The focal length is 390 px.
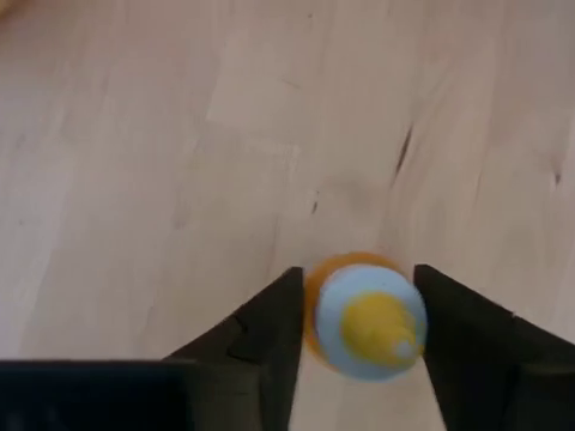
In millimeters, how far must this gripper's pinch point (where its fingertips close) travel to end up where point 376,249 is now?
76

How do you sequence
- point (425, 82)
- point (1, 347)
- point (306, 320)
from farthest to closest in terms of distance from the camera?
1. point (425, 82)
2. point (1, 347)
3. point (306, 320)

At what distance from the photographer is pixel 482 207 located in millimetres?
186

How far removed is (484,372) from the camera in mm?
64

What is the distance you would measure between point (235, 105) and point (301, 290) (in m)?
0.116

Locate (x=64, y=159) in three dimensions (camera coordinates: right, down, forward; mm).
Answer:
(-95, -24, 175)

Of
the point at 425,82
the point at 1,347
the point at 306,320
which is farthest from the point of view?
the point at 425,82

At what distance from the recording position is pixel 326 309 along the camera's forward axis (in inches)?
3.52

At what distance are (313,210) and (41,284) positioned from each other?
0.119 metres

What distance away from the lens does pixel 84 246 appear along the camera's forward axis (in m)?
0.173

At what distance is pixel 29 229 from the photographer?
0.565ft

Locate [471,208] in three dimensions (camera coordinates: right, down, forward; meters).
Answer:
(0.092, -0.003, 0.186)

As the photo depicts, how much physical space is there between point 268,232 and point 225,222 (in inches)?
0.78

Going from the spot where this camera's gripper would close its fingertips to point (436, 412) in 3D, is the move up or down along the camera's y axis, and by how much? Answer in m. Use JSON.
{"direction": "down", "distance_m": 0.074}

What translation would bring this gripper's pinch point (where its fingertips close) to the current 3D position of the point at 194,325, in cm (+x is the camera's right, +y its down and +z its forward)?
(-6.0, 2.8, 6.5)

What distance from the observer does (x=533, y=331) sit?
0.066 metres

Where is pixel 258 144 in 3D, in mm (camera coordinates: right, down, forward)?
(-13, -33, 181)

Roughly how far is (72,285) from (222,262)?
0.062 meters

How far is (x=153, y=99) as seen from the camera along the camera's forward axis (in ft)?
0.589

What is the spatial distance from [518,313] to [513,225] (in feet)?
0.144

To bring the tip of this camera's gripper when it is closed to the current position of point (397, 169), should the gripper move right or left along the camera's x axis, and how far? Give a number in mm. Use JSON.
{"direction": "right", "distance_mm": 33}

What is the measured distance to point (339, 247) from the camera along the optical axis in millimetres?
180

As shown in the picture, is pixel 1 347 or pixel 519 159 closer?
pixel 1 347

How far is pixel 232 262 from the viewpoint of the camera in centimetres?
17.6

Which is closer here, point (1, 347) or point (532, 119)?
point (1, 347)

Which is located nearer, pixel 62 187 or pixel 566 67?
pixel 62 187

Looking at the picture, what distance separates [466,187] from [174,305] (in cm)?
14.9
